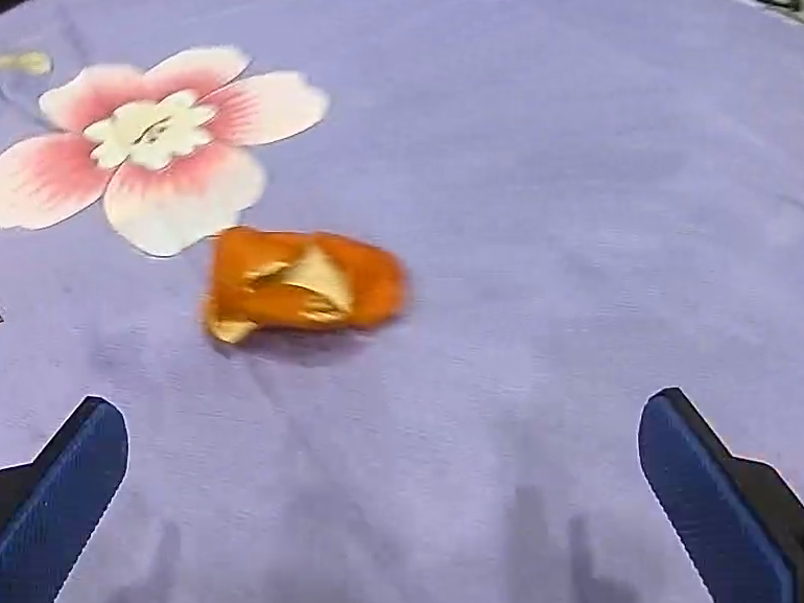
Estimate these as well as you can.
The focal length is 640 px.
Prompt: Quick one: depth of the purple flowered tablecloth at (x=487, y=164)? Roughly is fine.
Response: About 246 millimetres from the camera.

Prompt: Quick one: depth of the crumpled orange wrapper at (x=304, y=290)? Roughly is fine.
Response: About 182 millimetres from the camera.

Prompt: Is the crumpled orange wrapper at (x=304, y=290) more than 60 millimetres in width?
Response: no

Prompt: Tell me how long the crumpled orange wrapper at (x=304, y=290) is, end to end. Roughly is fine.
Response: 59 millimetres or so.

